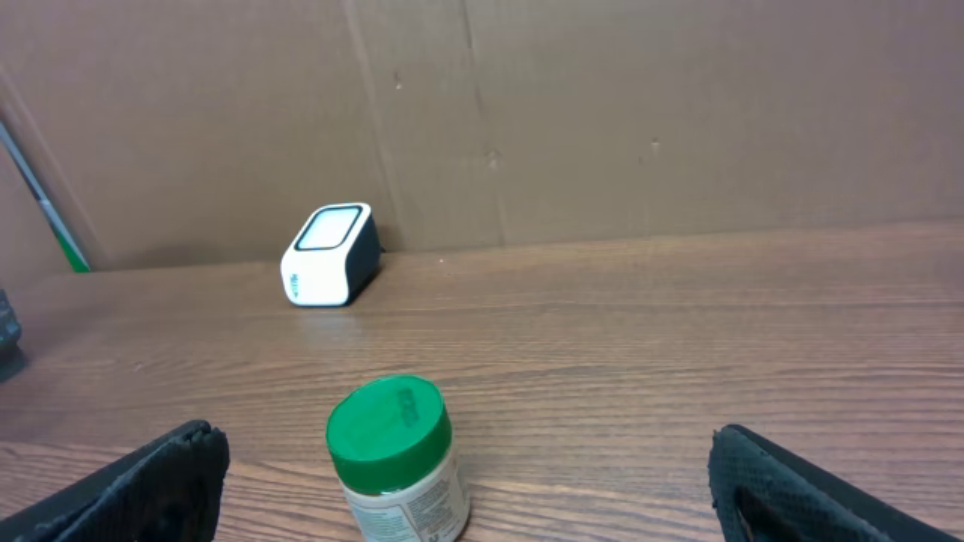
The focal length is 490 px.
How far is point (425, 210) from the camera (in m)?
0.67
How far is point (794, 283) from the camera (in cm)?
45.9
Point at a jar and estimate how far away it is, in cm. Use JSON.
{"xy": [389, 426], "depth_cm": 25.7}
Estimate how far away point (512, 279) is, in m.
0.57
